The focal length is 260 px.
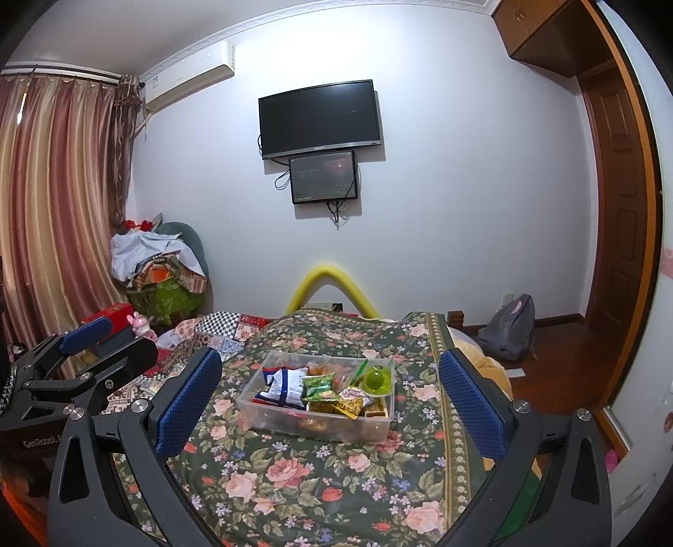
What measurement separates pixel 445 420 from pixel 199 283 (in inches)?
66.24

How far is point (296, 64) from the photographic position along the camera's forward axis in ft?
4.15

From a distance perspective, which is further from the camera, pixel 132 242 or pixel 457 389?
pixel 132 242

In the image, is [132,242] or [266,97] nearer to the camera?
[266,97]

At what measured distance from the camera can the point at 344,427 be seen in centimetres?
35.4

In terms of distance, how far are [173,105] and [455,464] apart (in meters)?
2.50

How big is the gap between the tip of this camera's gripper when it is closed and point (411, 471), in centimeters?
31.3

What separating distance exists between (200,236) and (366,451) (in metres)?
1.82

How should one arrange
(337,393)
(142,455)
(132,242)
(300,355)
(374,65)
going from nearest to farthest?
(142,455) → (337,393) → (300,355) → (374,65) → (132,242)

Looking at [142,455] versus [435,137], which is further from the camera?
[435,137]

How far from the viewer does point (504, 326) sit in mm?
1255

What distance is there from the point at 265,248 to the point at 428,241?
104.5cm

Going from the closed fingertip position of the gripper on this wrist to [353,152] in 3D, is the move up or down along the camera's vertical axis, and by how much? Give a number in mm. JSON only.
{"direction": "up", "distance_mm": 753}

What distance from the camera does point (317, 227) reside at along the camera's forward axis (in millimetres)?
1587

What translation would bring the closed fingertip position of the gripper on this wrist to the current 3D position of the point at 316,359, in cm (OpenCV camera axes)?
(-2.7, 12.3, 37.3)

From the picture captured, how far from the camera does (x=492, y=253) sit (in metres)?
1.44

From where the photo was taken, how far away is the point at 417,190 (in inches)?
55.63

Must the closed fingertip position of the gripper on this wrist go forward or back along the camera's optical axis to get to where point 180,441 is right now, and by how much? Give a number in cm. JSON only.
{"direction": "back", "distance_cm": 6.6}

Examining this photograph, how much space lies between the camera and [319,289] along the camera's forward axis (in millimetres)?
1700

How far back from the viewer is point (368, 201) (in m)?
1.49

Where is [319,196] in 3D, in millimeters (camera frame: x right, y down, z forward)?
(-58, -479, 1451)

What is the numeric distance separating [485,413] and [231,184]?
181.4 cm

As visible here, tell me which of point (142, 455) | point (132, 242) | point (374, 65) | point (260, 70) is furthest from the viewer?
point (132, 242)

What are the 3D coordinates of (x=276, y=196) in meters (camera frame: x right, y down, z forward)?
(-0.330, -0.522, 1.569)

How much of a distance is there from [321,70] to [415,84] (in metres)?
0.59

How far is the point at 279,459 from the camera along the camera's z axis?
32.9 cm

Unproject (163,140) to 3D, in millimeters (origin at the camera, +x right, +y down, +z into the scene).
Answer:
(-1331, -1119, 1562)
